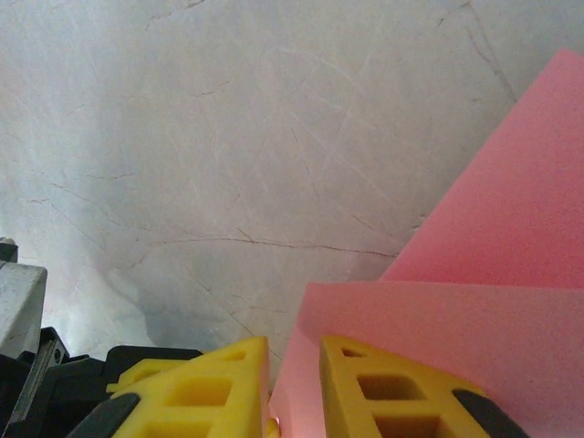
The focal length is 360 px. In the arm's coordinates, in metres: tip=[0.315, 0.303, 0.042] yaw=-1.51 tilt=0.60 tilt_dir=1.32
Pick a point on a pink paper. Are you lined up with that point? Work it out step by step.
Pink paper: pixel (507, 224)
Spot straight below the gripper: (343, 306)
Error right in the picture ~ 0.042 m
Error up in the picture ~ 0.035 m
Picture right, in the arm's axes = (cos(yaw), sin(yaw)) = (cos(-1.51), sin(-1.51)) = (0.061, -0.998)
Picture up, in the arm's axes = (-sin(yaw), cos(yaw)) = (0.998, 0.061)
Move = error right * picture right + error up * picture up = 0.042 * (0.061, -0.998) + 0.035 * (0.998, 0.061) = (0.037, -0.040) m
New position = tip + move = (0.315, 0.303) + (0.037, -0.040) = (0.352, 0.263) m
Distance to move = sqrt(0.037**2 + (-0.040)**2) = 0.054 m
Lined up (within 0.02 m)? 0.054 >= 0.02, so no
